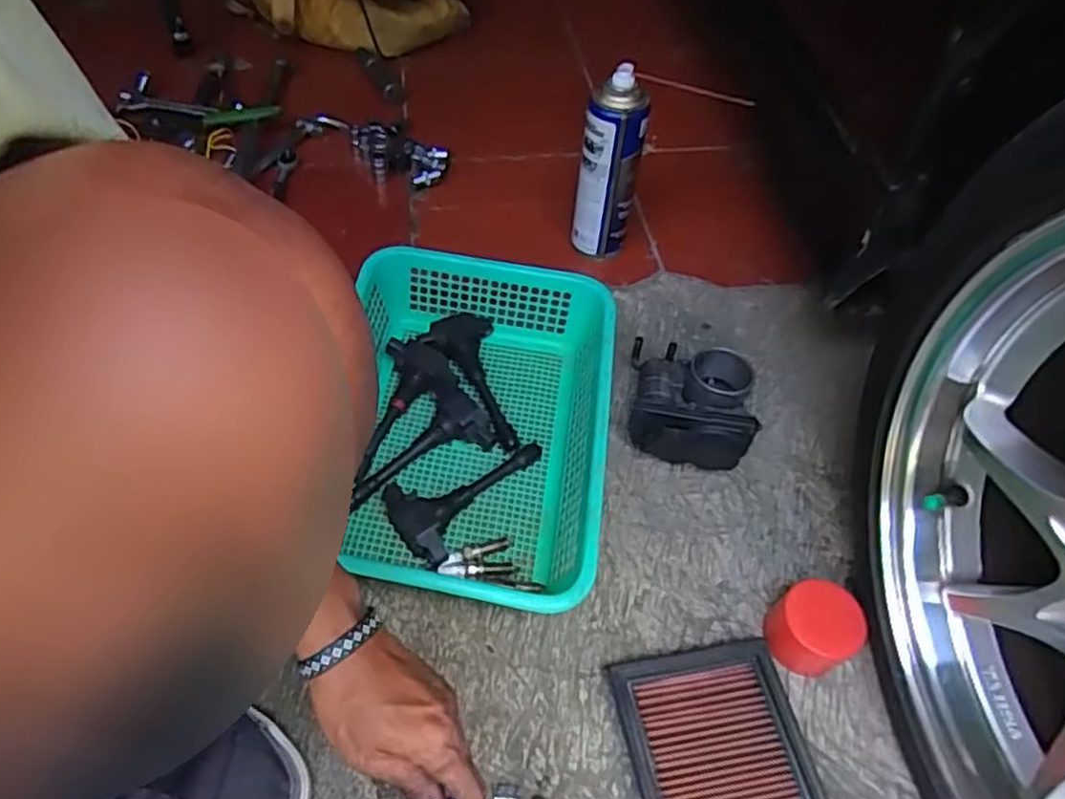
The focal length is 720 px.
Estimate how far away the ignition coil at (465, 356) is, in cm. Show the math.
Opposite edges: (431, 323), (519, 444)
Real span: about 15.4 cm
Span in pixels = sqrt((519 - 431)^2 + (444 - 323)^2) = 150 px
Depth = focal length * real span / span in pixels = 720 * 15.4 / 150 = 73.9 cm
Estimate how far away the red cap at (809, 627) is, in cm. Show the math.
Opposite edges: (763, 628), (868, 628)
Real span: about 8.8 cm
Span in pixels = 868 - 763 = 105 px
Depth = focal length * real span / span in pixels = 720 * 8.8 / 105 = 60.3 cm
